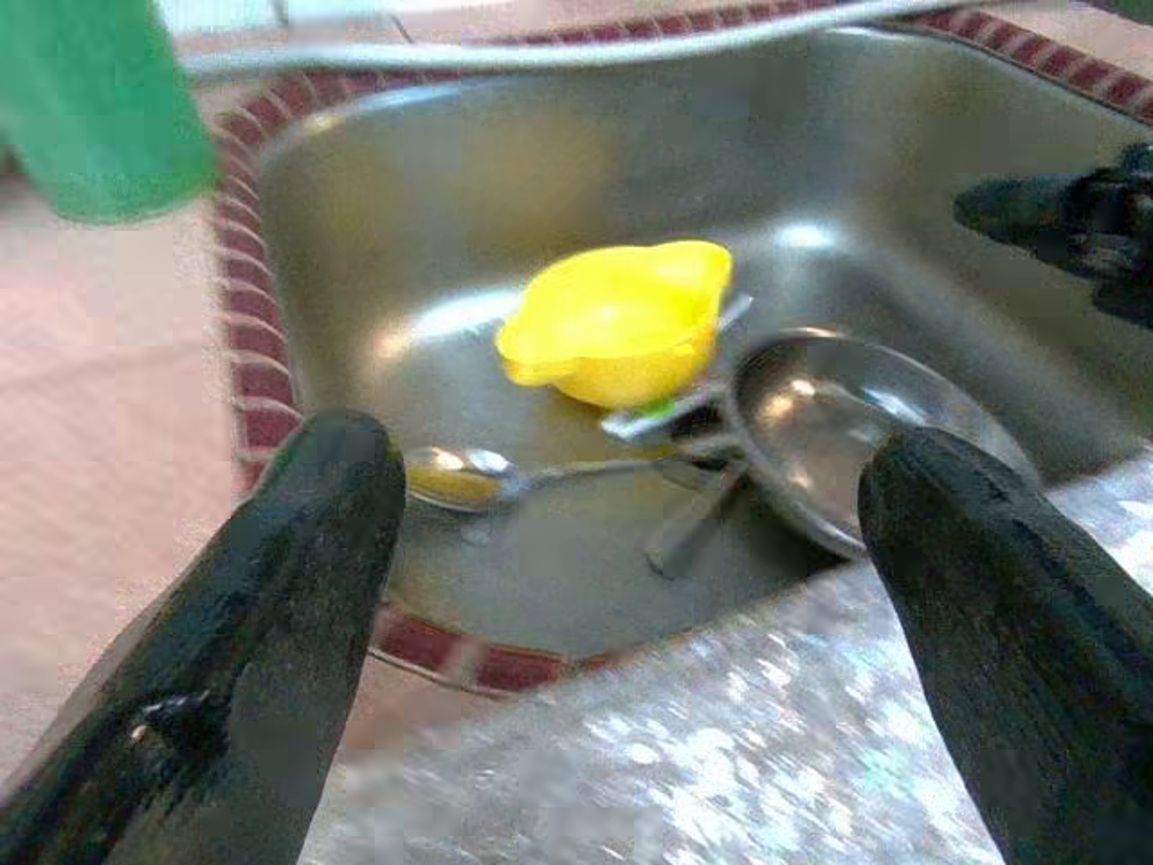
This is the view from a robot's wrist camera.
To reach the shiny round steel bowl near (815, 400) from the image centre, should the gripper move towards or away from the image's right edge? towards
Could the gripper sweep through the whole left half of the photo and hit the green soap bottle near (101, 125)? yes
